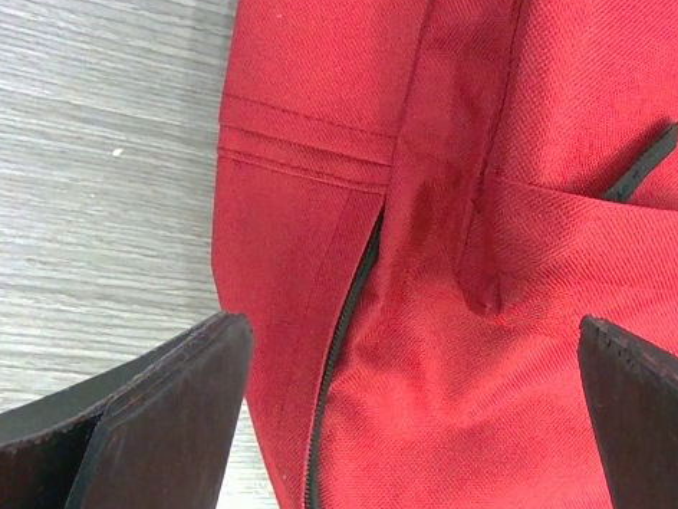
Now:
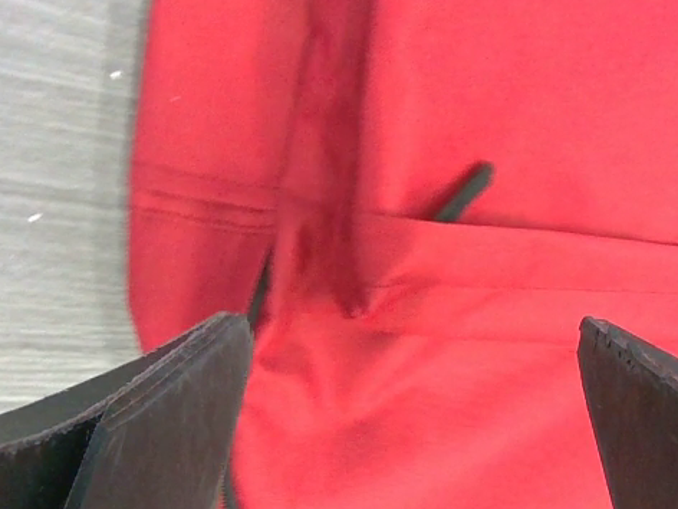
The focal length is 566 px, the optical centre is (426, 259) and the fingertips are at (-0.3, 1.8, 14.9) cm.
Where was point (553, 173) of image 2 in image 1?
out of view
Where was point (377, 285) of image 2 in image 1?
[517, 275]
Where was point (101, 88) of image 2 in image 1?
[194, 1]
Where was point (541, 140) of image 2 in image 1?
out of view
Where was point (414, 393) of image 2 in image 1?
[543, 402]
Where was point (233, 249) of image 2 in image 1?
[335, 208]
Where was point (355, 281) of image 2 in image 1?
[488, 266]
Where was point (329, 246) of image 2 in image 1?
[455, 216]
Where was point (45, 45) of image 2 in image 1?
out of view
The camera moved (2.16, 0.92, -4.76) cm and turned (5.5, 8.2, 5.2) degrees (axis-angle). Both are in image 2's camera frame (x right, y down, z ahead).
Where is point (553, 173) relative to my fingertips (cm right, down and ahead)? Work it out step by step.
Match in image 1: out of view, so can't triangulate
Depth ≈ 24.8 cm
Right of the camera = (x - centre x) × depth / focal length = (553 - 426) × 24.8 / 566 = 5.6 cm
Down from the camera = (y - centre y) × depth / focal length = (173 - 259) × 24.8 / 566 = -3.8 cm
Offset = (right, down, depth) - fingertips = (5.6, -3.8, 24.8) - (-0.3, 1.8, 14.9) = (5.9, -5.6, 9.9) cm
Between the fingers? no
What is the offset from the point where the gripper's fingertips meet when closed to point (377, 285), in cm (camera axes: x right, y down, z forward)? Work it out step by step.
Match in image 1: (517, 275)
Lens distortion: small
Without the rotation = (517, 275) rotated by (-5.5, -8.2, -5.2) degrees = (439, 325)
Parallax in x = 439 - 377 = 62 px
Pixels from centre = 439 - 426 = 13 px
Depth = (focal length × move right - pixels from centre × move ahead) / parallax = (566 × 2.16 - 13 × (-4.76)) / 62 = (1222.56 - (-61.88)) / 62 = 1284.44 / 62 = 20.7 cm
Right of the camera = (x - centre x) × depth / focal length = (377 - 426) × 20.7 / 566 = -1.8 cm
Down from the camera = (y - centre y) × depth / focal length = (285 - 259) × 20.7 / 566 = 1.0 cm
Offset = (right, down, depth) - fingertips = (-1.8, 1.0, 20.7) - (-0.3, 1.8, 14.9) = (-1.5, -0.8, 5.8) cm
Between the fingers? no
